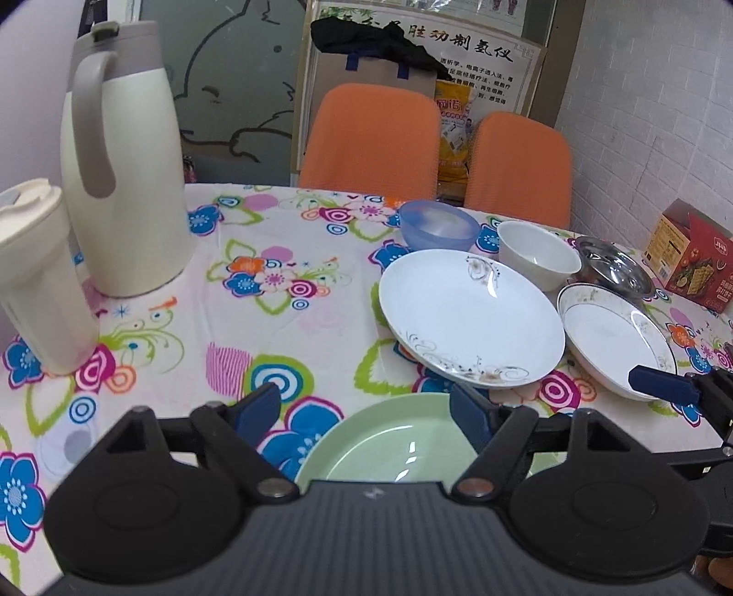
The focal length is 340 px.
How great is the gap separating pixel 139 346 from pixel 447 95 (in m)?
1.258

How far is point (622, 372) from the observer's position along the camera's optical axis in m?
0.290

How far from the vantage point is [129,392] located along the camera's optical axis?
0.198 m

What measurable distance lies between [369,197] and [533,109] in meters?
1.130

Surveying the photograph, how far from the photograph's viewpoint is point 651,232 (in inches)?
27.98

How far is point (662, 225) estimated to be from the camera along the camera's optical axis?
1.593 feet

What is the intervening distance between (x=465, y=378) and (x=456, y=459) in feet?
0.194

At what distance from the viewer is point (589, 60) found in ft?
2.803

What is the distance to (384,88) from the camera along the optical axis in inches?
30.47

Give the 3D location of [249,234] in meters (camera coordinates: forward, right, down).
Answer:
(0.376, -0.151, -0.083)

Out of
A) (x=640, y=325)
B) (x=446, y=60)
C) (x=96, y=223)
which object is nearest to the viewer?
(x=96, y=223)

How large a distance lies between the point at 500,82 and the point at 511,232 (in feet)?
3.580

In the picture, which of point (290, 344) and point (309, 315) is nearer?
point (290, 344)

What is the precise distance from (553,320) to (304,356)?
9.01 inches

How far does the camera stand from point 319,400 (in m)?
0.229

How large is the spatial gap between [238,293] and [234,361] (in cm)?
8.1

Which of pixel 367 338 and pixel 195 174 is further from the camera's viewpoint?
pixel 195 174

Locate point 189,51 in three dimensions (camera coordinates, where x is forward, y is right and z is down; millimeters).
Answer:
(955, -784, -1053)

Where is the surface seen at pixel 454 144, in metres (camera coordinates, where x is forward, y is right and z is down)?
(1.146, 0.281, -0.598)

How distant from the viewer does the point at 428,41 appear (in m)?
0.990

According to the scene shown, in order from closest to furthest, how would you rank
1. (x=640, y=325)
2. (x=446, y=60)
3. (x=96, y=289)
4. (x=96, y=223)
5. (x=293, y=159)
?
(x=96, y=223) < (x=96, y=289) < (x=640, y=325) < (x=446, y=60) < (x=293, y=159)

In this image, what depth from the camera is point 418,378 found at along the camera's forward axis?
25.8 cm
